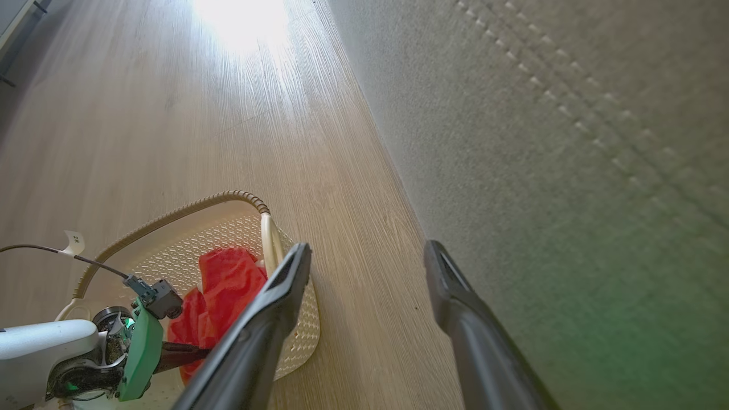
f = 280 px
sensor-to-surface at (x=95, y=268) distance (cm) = 36
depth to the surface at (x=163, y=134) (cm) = 71
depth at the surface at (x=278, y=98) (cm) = 64
